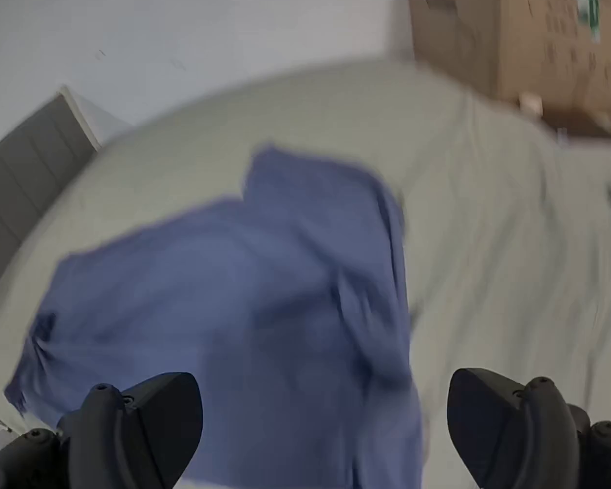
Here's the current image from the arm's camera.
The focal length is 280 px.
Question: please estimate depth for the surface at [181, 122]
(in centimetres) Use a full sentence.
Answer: Looking through the camera, the surface at [181, 122] is about 83.6 centimetres away.

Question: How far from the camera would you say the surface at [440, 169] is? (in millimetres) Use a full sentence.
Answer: From the viewpoint of this photo, the surface at [440, 169] is 358 millimetres away.

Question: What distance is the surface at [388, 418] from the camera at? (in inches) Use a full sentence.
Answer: In camera coordinates, the surface at [388, 418] has a depth of 7.1 inches.

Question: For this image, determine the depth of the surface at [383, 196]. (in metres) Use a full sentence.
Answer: In camera coordinates, the surface at [383, 196] has a depth of 0.319 metres.

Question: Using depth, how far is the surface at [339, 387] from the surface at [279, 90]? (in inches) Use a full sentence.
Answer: A straight line from the surface at [339, 387] to the surface at [279, 90] would be 32.9 inches long.

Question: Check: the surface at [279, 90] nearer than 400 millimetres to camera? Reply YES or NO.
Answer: NO.

